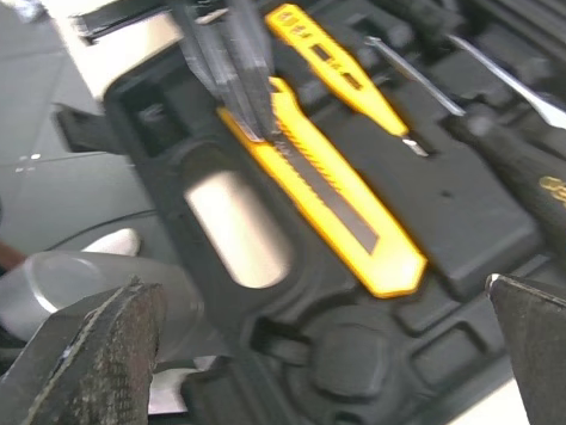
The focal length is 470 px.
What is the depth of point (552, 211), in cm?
17.8
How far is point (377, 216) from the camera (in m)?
0.19
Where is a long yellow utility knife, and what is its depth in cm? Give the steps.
Pixel: (333, 197)
Opposite edges: (301, 212), (354, 169)
Span in pixels = √((354 − 301)² + (212 − 169)²) = 68 px
Real span ≈ 3.0 cm
Depth = focal length × real span ÷ span in pixels = 470 × 3.0 ÷ 68 = 20.7 cm
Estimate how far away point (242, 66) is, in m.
0.21
